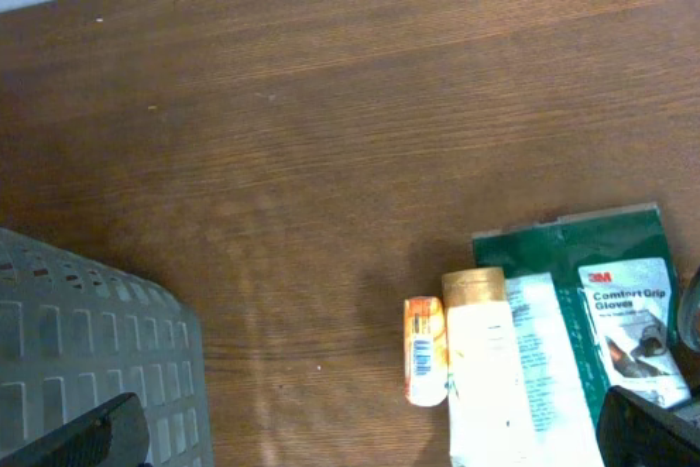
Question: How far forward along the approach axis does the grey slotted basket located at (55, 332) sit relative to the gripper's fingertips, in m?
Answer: 0.115

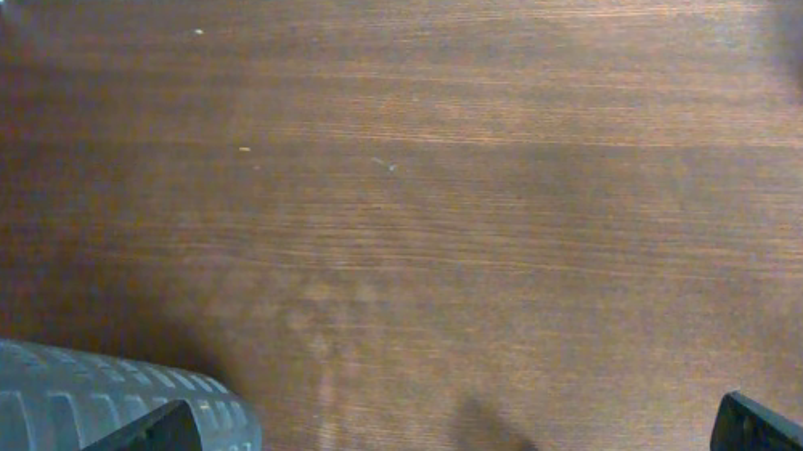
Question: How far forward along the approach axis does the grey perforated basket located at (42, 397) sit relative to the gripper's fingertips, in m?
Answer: 0.066

